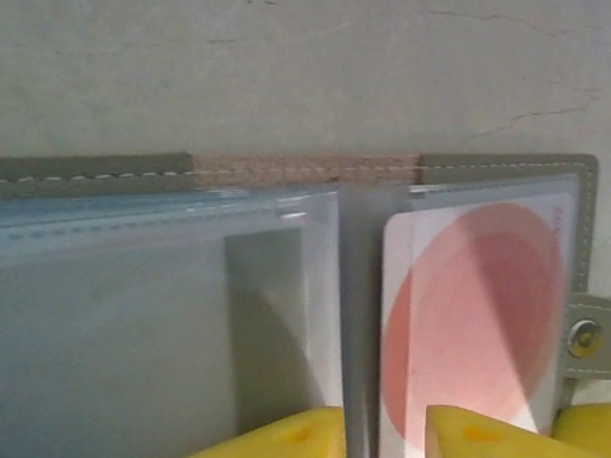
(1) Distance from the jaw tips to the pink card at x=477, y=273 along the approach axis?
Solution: About 2.6 centimetres
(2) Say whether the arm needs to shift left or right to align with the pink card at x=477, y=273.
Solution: Right
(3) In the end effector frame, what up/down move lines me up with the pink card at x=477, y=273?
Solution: 1.6 centimetres up
